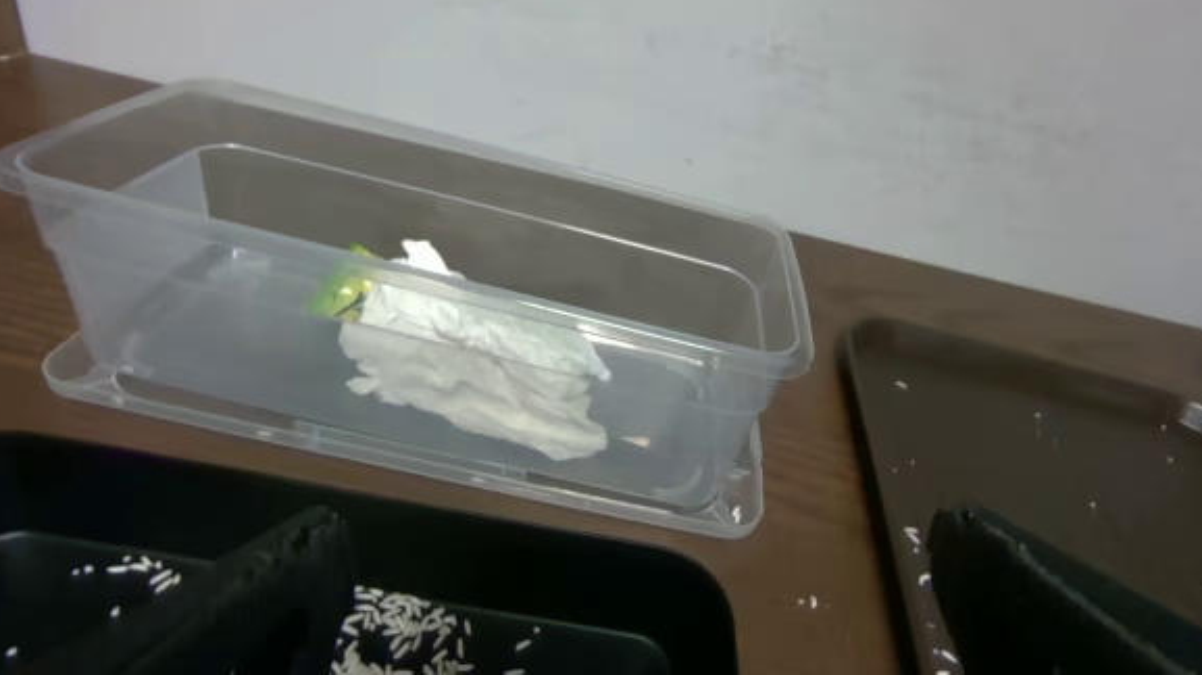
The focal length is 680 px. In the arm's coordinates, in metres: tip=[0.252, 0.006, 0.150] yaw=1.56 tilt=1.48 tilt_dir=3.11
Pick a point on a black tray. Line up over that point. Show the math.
Black tray: at (76, 505)
Where the gripper would land: below the image
Error right in the image ≈ -0.166 m
Error up in the image ≈ 0.099 m
Image right, in the arm's axes = (cos(yaw), sin(yaw)) = (cos(1.56), sin(1.56)) = (0.011, 1.000)
Image up, in the arm's axes = (-sin(yaw), cos(yaw)) = (-1.000, 0.011)
Move = error right · image right + error up · image up = -0.166 · (0.011, 1.000) + 0.099 · (-1.000, 0.011) = (-0.101, -0.165) m
New position = tip + move = (0.252, 0.006) + (-0.101, -0.165) = (0.151, -0.159) m
Length of the move = √((-0.101)² + (-0.165)²) = 0.193 m
Lined up before moving (within 0.02 m)? 0.193 ≥ 0.02, so no
